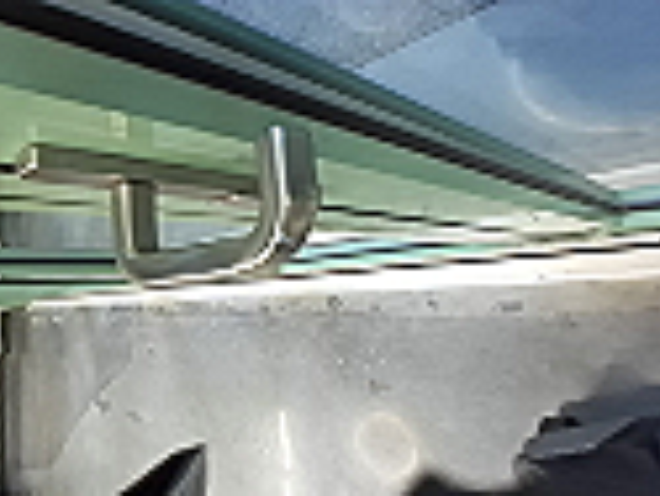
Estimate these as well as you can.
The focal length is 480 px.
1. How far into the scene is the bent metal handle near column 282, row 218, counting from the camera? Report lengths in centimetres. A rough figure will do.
17
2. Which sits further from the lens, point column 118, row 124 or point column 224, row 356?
point column 224, row 356
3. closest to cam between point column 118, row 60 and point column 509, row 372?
point column 118, row 60
